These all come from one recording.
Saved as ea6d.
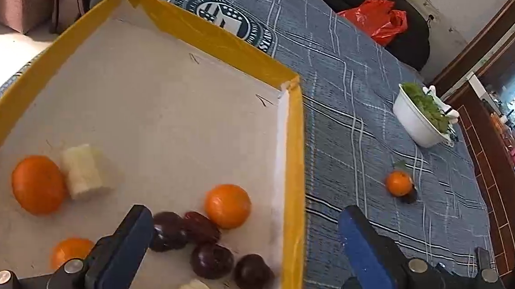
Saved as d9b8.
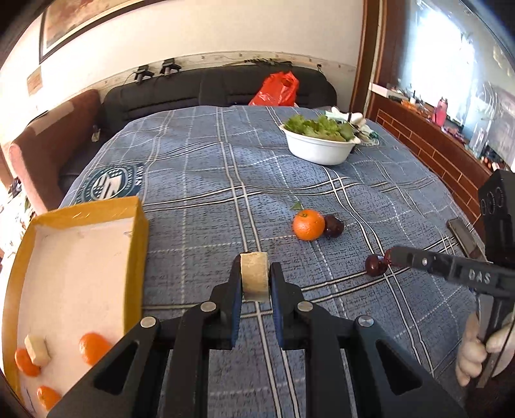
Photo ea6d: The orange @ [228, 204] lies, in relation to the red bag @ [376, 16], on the left side of it in the image.
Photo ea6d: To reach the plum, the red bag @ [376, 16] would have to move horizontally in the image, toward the left.
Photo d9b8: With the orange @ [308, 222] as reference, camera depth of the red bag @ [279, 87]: farther.
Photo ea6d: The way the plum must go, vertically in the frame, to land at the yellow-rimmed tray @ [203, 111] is up.
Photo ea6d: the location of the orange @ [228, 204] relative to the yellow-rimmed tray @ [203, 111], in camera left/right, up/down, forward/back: 3cm to the right, 7cm down and 7cm back
